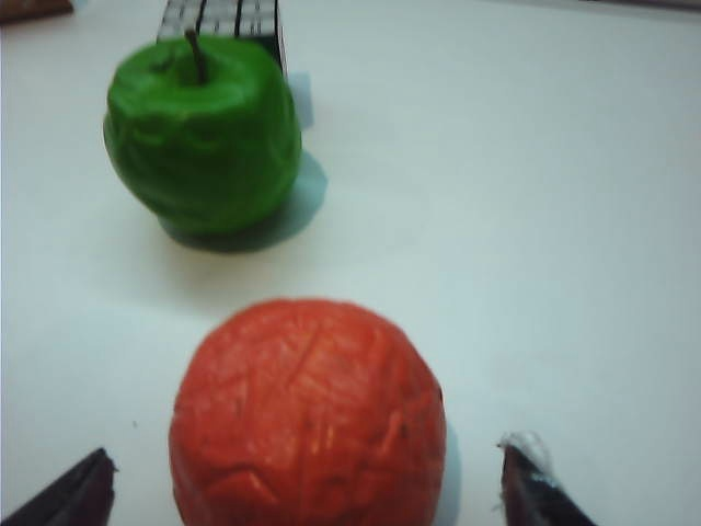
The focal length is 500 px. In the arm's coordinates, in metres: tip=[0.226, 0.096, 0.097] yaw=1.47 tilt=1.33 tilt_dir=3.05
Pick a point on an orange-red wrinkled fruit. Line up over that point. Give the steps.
Orange-red wrinkled fruit: at (310, 419)
Spot straight below the gripper: (312, 466)
Offset right in the picture ≈ -0.001 m
Offset up in the picture ≈ 0.009 m
Picture right, in the arm's axes = (cos(yaw), sin(yaw)) = (cos(1.47), sin(1.47)) = (0.101, 0.995)
Picture up, in the arm's axes = (-sin(yaw), cos(yaw)) = (-0.995, 0.101)
Move = offset right · picture right + offset up · picture up = -0.001 · (0.101, 0.995) + 0.009 · (-0.995, 0.101) = (-0.009, 0.000) m
Target = tip + move = (0.226, 0.096) + (-0.009, 0.000) = (0.217, 0.096) m
Length of the move = √((-0.009)² + 0.000²) = 0.009 m
Lined up to begin with (within 0.02 m)? 0.009 < 0.02, so yes
